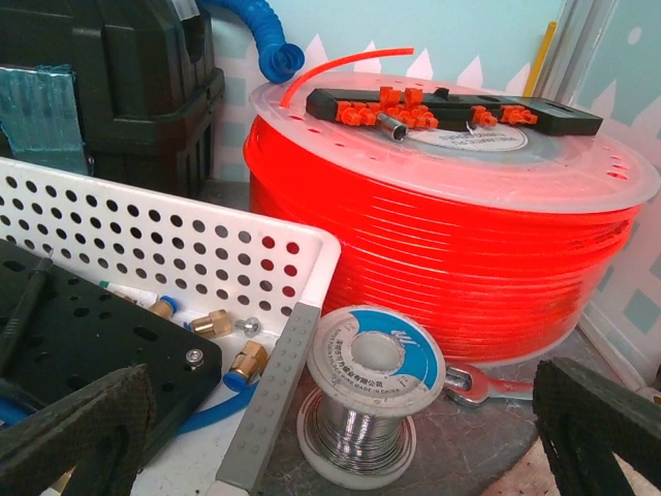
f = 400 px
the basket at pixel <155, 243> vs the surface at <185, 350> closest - the surface at <185, 350>
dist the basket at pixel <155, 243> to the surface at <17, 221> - 4.2 inches
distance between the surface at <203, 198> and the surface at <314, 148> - 8.9 inches
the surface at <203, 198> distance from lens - 16.5 inches
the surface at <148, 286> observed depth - 10.7 inches
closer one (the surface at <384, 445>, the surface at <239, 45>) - the surface at <384, 445>
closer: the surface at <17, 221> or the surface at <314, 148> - the surface at <314, 148>
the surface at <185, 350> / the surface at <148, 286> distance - 3.2 inches
